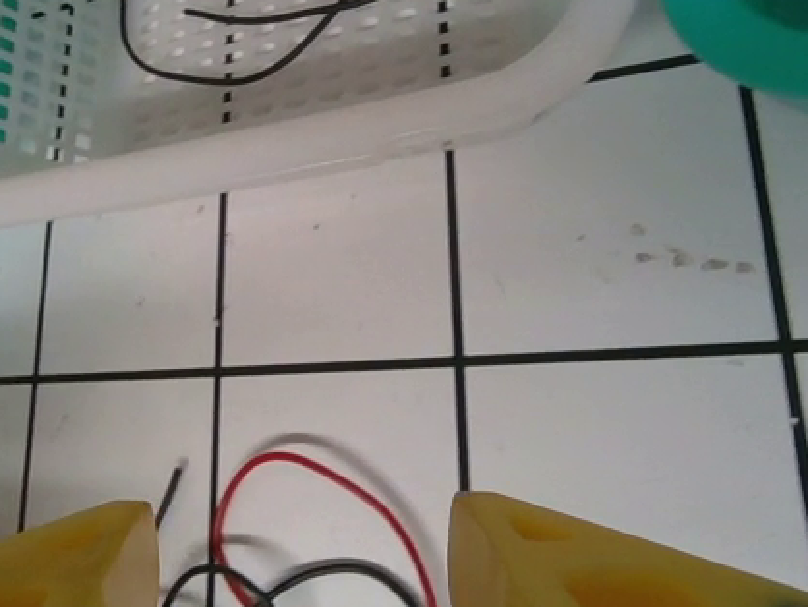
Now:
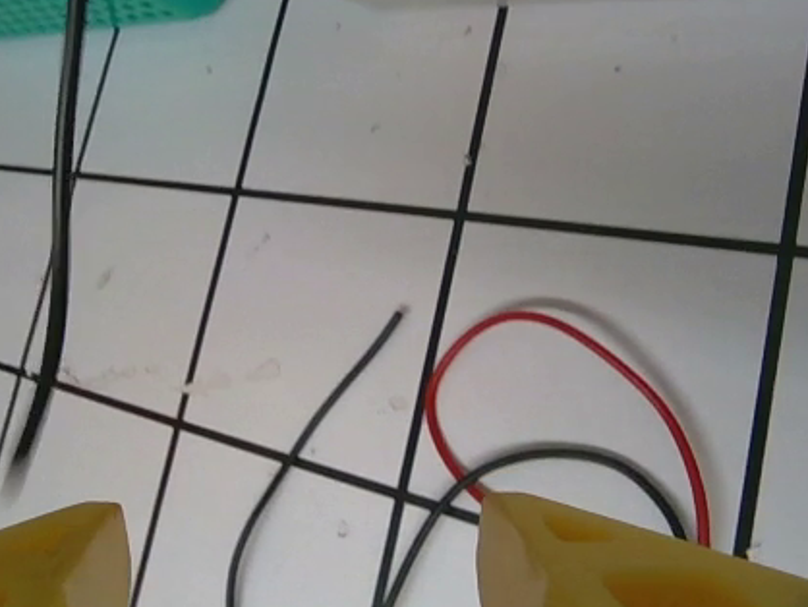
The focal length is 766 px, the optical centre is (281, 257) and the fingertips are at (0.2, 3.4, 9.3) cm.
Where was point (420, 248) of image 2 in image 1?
[188, 406]
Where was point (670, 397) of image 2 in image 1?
[395, 504]
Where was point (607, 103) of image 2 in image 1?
[313, 258]
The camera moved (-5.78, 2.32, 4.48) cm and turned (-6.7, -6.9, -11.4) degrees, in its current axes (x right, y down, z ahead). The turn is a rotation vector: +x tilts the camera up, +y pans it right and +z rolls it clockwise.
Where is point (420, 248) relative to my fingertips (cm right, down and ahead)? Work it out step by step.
Match in image 1: (188, 406)
Lens distortion: small
With the camera's turn undone = (188, 406) rotated by (6.7, 6.9, 11.4) degrees = (263, 303)
Shift in x = 263 - 420 = -157 px
Pixels from centre = 263 - 281 = -18 px
Depth = (focal length * move right - pixels from centre * move ahead) / shift = (766 * (-5.78) - (-18) * 4.48) / (-157) = (-4427.48 - (-80.64)) / (-157) = -4346.84 / (-157) = 27.7 cm
Right of the camera = (x - centre x) * depth / focal length = (420 - 281) * 27.7 / 766 = 5.0 cm
Down from the camera = (y - centre y) * depth / focal length = (248 - 257) * 27.7 / 766 = -0.3 cm
From the fingertips = (right, down, depth) - fingertips = (5.0, -0.3, 27.7) - (0.2, 3.4, 9.3) = (4.8, -3.7, 18.4) cm
Would the fingertips close on that exact spot? no
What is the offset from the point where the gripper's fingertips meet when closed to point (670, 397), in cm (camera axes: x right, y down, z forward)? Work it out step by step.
Match in image 1: (395, 504)
Lens distortion: small
With the camera's turn undone = (395, 504) rotated by (6.7, 6.9, 11.4) degrees = (443, 439)
Shift in x = 443 - 670 = -227 px
Pixels from centre = 443 - 281 = 162 px
Depth = (focal length * move right - pixels from centre * move ahead) / shift = (766 * (-5.78) - 162 * 4.48) / (-227) = (-4427.48 - 725.76) / (-227) = -5153.24 / (-227) = 22.7 cm
Right of the camera = (x - centre x) * depth / focal length = (670 - 281) * 22.7 / 766 = 11.5 cm
Down from the camera = (y - centre y) * depth / focal length = (397 - 257) * 22.7 / 766 = 4.1 cm
From the fingertips = (right, down, depth) - fingertips = (11.5, 4.1, 22.7) - (0.2, 3.4, 9.3) = (11.3, 0.7, 13.4) cm
Would the fingertips close on that exact spot? no
